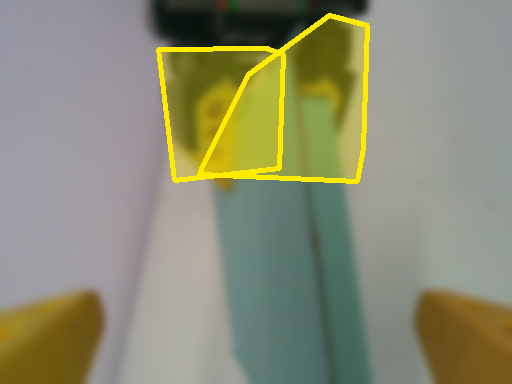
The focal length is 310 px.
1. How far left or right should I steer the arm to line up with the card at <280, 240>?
right by 0.8 cm
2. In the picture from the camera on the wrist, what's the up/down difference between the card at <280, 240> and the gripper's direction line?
up by 0.6 cm
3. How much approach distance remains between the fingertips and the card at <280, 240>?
about 2.7 cm
